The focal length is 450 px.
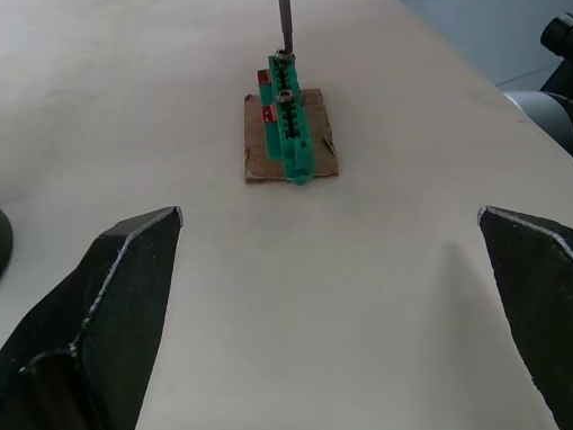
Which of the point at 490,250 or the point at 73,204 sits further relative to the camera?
the point at 73,204

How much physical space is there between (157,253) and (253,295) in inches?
1.04

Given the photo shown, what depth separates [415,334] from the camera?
0.097 metres

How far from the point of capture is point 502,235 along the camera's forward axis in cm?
8.8

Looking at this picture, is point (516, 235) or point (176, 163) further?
point (176, 163)

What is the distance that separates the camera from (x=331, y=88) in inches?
5.87

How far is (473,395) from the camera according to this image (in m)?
0.088

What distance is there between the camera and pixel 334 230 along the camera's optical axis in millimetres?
115

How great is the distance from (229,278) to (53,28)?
0.150m

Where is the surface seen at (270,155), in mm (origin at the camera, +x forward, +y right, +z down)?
(130, -5, -17)

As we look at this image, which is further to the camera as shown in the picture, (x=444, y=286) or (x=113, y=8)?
(x=113, y=8)

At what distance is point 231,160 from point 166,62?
0.060 metres

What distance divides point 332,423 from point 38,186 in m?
0.105

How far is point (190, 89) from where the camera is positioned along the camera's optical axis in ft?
0.505

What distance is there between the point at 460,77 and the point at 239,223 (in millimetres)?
94

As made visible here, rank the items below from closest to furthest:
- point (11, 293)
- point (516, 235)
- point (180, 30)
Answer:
point (516, 235) < point (11, 293) < point (180, 30)

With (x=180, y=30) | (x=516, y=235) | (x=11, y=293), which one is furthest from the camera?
(x=180, y=30)

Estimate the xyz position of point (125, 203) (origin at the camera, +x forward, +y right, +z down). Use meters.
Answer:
(0.125, -0.045, -0.003)

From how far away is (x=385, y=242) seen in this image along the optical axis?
112 millimetres

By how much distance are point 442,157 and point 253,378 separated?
0.081m

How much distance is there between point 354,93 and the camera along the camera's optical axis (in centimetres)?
14.7

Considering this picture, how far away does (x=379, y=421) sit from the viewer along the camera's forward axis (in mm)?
87

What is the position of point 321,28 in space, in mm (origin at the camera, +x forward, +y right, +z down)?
(173, 14, -75)
